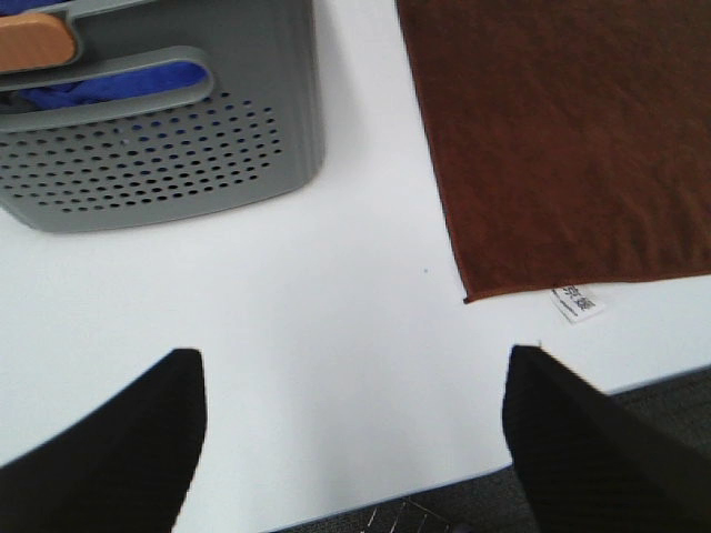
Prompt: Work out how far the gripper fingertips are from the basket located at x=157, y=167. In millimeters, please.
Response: 253 mm.

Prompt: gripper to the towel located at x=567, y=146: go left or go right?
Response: Right.

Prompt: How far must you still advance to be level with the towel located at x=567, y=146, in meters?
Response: 0.319 m.

